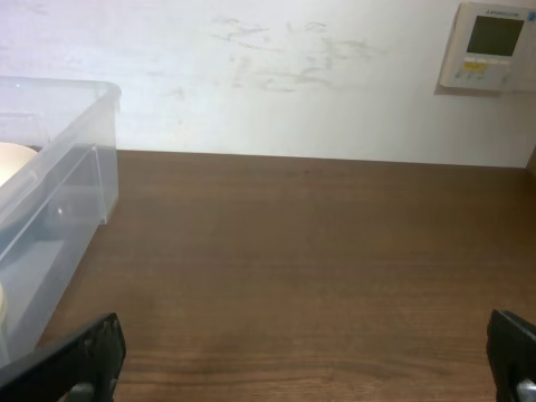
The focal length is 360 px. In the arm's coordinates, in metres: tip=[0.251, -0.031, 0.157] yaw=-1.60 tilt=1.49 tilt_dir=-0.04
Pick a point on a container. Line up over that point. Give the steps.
Container: at (16, 245)
Where the gripper would land: below the picture
Error right in the picture ~ -0.170 m
Error up in the picture ~ 0.116 m
Picture right, in the arm's axes = (cos(yaw), sin(yaw)) = (cos(-1.60), sin(-1.60)) = (-0.029, -1.000)
Picture up, in the arm's axes = (-sin(yaw), cos(yaw)) = (1.000, -0.029)
Move = error right * picture right + error up * picture up = -0.170 * (-0.029, -1.000) + 0.116 * (1.000, -0.029) = (0.121, 0.167) m
Goal = tip + move = (0.251, -0.031) + (0.121, 0.167) = (0.372, 0.136) m
Length of the move = sqrt(0.121**2 + 0.167**2) = 0.206 m
Already lined up (within 0.02 m)? 0.206 >= 0.02, so no
